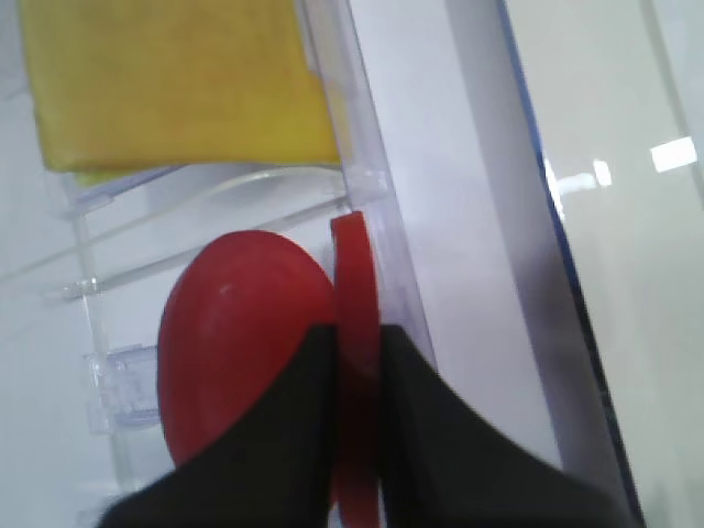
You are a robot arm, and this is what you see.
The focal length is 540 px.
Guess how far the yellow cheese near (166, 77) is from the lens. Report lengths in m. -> It's about 0.15 m away.
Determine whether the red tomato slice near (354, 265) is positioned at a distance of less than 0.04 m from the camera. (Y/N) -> N
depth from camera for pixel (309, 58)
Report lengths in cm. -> Somewhere near 17 cm.
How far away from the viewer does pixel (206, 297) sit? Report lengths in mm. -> Approximately 140 mm.
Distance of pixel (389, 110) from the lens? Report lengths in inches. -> Around 7 in.
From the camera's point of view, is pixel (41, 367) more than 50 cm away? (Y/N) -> N
